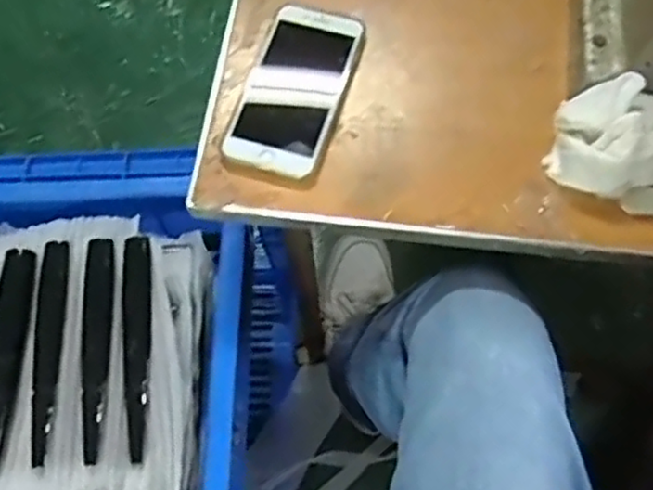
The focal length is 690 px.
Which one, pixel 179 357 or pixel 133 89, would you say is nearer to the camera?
pixel 179 357

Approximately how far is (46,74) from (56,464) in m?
1.105

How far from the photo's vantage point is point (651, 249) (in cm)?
51.3

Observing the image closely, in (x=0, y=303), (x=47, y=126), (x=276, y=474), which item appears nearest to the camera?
(x=0, y=303)

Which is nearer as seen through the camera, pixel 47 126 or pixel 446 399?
pixel 446 399

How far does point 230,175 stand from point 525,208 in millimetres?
229

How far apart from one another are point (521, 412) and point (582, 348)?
0.736m

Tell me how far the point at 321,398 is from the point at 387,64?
0.657 metres

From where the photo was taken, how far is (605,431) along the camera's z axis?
3.678 feet

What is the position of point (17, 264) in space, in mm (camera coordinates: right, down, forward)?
(-258, 16, 574)

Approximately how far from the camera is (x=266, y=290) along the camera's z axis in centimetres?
118.3

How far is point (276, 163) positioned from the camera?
0.536 meters

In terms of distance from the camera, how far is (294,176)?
1.751 ft

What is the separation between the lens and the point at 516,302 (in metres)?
0.537

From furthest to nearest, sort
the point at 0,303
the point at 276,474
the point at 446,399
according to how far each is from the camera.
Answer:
the point at 276,474
the point at 0,303
the point at 446,399

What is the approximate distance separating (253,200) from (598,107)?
26.4cm

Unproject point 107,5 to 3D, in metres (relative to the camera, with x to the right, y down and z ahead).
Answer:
(-0.469, -0.513, 1.474)

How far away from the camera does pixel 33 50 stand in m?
1.448

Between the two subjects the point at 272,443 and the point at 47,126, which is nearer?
the point at 272,443

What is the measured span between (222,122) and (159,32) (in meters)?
0.979

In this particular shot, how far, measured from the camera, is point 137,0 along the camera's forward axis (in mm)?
1473

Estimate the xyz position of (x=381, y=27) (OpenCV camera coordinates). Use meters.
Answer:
(0.048, -0.189, 0.598)

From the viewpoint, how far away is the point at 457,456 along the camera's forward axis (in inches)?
18.87
